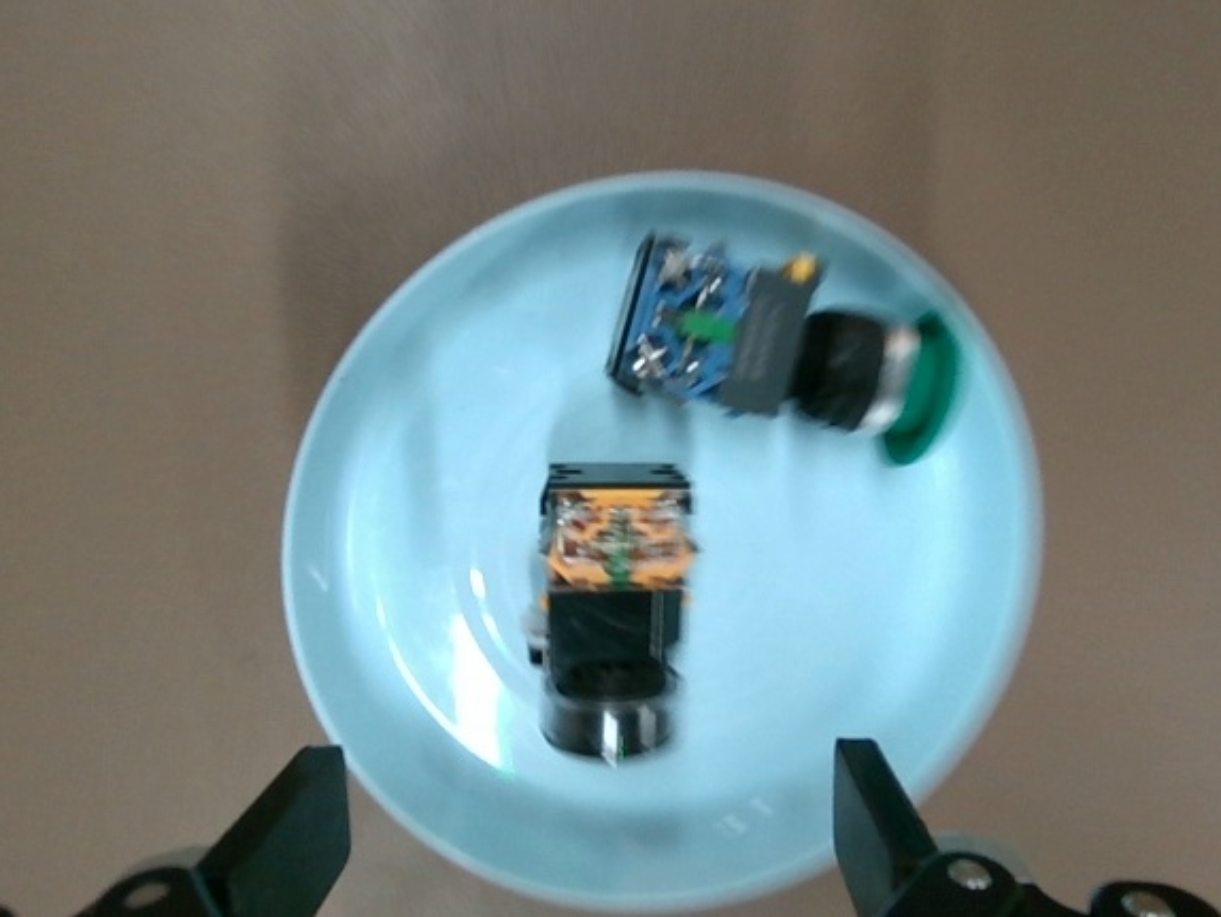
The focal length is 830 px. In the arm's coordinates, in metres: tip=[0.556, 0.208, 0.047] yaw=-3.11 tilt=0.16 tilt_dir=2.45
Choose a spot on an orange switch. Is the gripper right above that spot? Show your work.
Orange switch: at (615, 613)
Going straight down, the gripper lands at: (587, 687)
Gap right in the image ≈ 0.008 m
Gap up in the image ≈ 0.017 m
Image right, in the arm's axes = (cos(yaw), sin(yaw)) = (cos(-3.11), sin(-3.11)) = (-1.000, -0.032)
Image up, in the arm's axes = (-sin(yaw), cos(yaw)) = (0.032, -1.000)
Move = gap right × image right + gap up × image up = 0.008 × (-1.000, -0.032) + 0.017 × (0.032, -1.000) = (-0.007, -0.017) m
New position = tip + move = (0.556, 0.208) + (-0.007, -0.017) = (0.549, 0.191) m
Distance to move = √((-0.007)² + (-0.017)²) = 0.018 m
Lined up (within 0.02 m)? 0.018 < 0.02, so yes
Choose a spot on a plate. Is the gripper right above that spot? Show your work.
Plate: at (417, 462)
Going straight down, the gripper lands at: (587, 687)
Gap right in the image ≈ -0.038 m
Gap up in the image ≈ 0.050 m
Image right, in the arm's axes = (cos(yaw), sin(yaw)) = (cos(-3.11), sin(-3.11)) = (-1.000, -0.032)
Image up, in the arm's axes = (-sin(yaw), cos(yaw)) = (0.032, -1.000)
Move = gap right × image right + gap up × image up = -0.038 × (-1.000, -0.032) + 0.050 × (0.032, -1.000) = (0.040, -0.049) m
New position = tip + move = (0.556, 0.208) + (0.040, -0.049) = (0.596, 0.159) m
Distance to move = √(0.040² + (-0.049)²) = 0.063 m
Lined up (within 0.02 m)? 0.063 ≥ 0.02, so no
